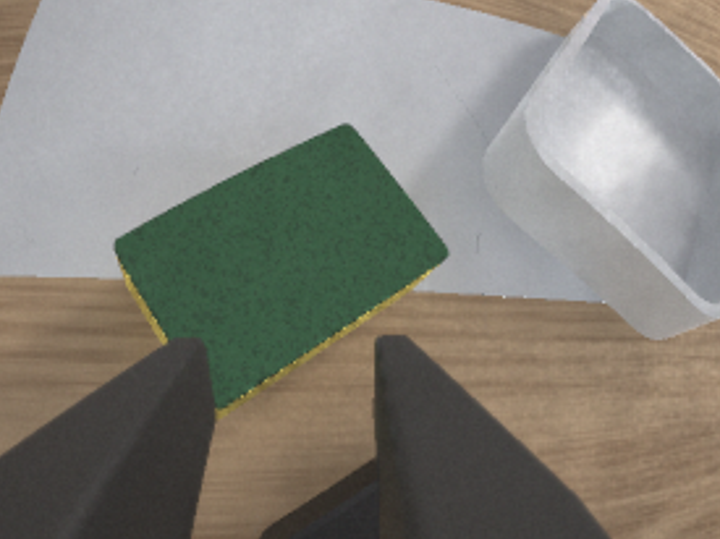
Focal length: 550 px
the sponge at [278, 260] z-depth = 19 cm
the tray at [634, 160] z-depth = 33 cm
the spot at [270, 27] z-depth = 29 cm
